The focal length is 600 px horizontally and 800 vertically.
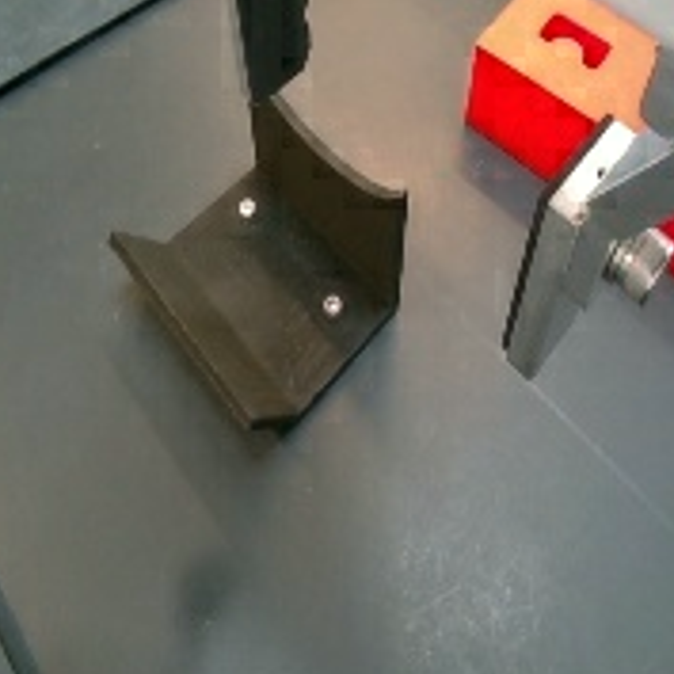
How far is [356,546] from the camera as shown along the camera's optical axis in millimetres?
289

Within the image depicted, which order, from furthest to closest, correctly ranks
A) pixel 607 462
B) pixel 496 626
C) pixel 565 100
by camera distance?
pixel 565 100
pixel 607 462
pixel 496 626

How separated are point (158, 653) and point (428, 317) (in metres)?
0.188

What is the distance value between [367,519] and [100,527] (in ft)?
0.426

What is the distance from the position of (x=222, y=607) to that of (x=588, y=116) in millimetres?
280

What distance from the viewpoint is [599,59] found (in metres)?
0.371

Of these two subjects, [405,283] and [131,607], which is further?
[405,283]

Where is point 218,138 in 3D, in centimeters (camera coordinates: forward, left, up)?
(40.4, 8.0, 10.1)

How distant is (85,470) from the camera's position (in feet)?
1.012

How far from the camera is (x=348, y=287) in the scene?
0.341m

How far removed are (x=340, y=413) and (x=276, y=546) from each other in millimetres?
62

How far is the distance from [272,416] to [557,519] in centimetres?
14.5

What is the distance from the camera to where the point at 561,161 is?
36.5 centimetres

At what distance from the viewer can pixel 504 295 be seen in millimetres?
347

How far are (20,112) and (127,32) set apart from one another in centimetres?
9.1

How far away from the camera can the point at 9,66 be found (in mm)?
423

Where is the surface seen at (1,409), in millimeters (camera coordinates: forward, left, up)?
(323, 178, -29)

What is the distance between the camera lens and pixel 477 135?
0.402m

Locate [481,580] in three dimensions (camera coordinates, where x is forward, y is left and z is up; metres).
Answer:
(0.281, -0.068, -0.086)

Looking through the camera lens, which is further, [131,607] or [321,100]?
[321,100]

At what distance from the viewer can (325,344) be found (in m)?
0.327

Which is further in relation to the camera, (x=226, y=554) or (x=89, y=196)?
(x=89, y=196)

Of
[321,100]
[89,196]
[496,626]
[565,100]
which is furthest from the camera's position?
[321,100]
